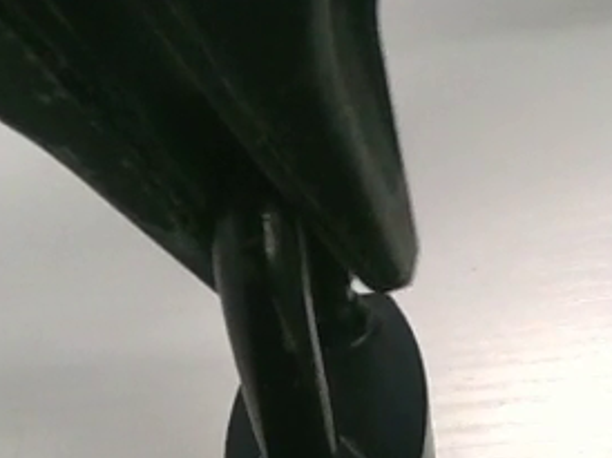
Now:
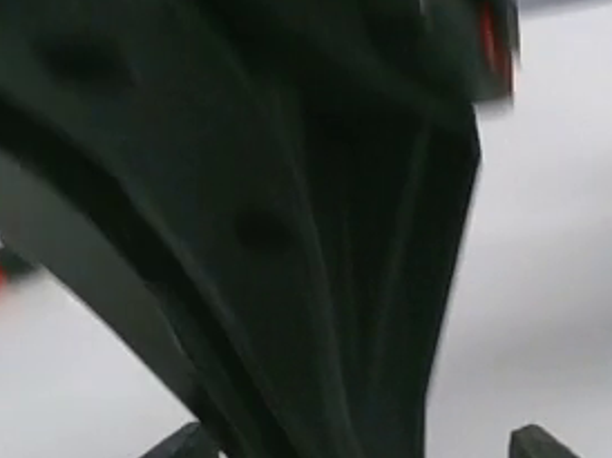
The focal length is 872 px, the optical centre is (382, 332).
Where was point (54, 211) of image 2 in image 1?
moved
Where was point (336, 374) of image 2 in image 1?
moved
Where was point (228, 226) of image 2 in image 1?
moved
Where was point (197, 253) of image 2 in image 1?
moved
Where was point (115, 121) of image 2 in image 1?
moved
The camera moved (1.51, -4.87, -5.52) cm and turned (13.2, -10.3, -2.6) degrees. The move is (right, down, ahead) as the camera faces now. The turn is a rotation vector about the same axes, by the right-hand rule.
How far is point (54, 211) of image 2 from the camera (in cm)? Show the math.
Same point in image 1: it moved, so can't triangulate
Estimated depth ≈ 10.2 cm
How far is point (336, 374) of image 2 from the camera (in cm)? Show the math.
Same point in image 1: it moved, so can't triangulate
Estimated depth ≈ 12.5 cm
